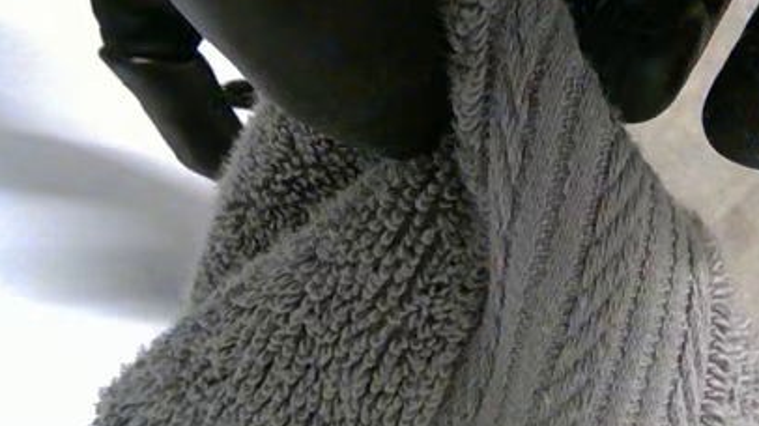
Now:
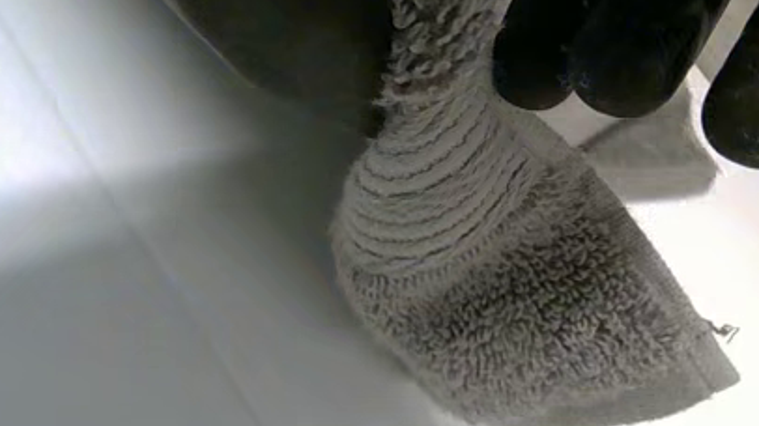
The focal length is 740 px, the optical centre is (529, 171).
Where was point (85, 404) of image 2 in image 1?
out of view
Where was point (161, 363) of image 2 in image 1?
out of view
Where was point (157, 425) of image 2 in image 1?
out of view
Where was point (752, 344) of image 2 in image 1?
out of view
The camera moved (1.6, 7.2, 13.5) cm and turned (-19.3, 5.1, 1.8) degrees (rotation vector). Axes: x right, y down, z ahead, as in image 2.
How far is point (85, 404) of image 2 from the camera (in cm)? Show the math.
Match in image 1: out of view, so can't triangulate
Depth by eye: about 14.1 cm
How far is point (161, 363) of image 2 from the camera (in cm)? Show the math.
Match in image 1: out of view, so can't triangulate
Depth by eye: about 15.5 cm
